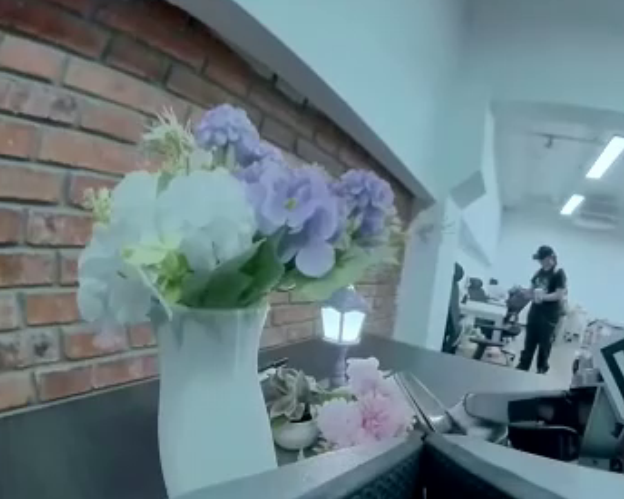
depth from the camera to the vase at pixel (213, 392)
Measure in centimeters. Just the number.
16.0
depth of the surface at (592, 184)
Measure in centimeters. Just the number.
272.5
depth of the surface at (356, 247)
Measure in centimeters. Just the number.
18.7
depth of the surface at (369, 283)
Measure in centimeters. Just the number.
117.5
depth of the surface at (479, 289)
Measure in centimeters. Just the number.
311.1
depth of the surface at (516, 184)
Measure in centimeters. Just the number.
355.3
